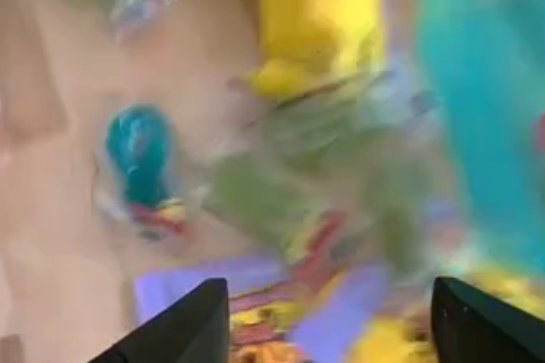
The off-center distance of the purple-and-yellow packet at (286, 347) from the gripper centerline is one centimetre left.
